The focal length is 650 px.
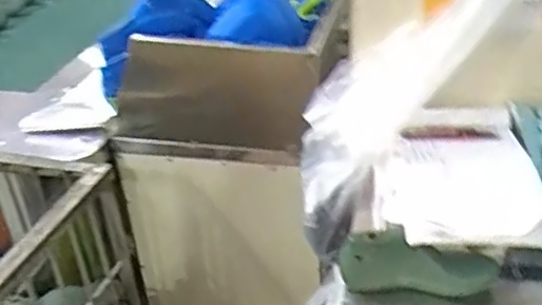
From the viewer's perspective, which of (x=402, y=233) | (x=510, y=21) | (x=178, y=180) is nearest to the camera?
(x=402, y=233)

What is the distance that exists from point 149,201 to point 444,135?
0.664 meters

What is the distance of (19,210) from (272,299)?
0.570 metres

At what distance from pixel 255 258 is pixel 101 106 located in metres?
0.448

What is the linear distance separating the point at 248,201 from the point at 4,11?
116.4 centimetres

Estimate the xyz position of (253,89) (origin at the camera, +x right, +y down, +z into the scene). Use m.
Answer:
(-0.034, -0.133, 1.403)

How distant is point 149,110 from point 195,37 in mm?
260

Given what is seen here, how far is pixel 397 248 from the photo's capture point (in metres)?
0.794

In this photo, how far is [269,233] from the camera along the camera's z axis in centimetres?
138.9

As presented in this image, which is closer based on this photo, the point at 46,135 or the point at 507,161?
the point at 507,161

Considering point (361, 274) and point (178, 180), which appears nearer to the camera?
point (361, 274)

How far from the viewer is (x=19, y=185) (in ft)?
4.518

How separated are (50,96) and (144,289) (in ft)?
1.549

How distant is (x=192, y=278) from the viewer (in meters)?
1.498

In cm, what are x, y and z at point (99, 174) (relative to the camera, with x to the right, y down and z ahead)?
(-28.0, 3.8, 112.5)

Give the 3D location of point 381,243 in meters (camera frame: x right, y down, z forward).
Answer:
(0.137, 0.113, 0.801)

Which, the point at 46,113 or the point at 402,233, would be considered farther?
the point at 46,113

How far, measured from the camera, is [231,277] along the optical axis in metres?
1.480

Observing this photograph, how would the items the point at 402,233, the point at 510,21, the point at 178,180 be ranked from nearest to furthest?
the point at 402,233
the point at 510,21
the point at 178,180

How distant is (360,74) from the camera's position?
96.3cm

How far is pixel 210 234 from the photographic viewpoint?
1.410 metres

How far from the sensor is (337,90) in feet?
3.186

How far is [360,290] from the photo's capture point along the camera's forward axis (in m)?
0.823
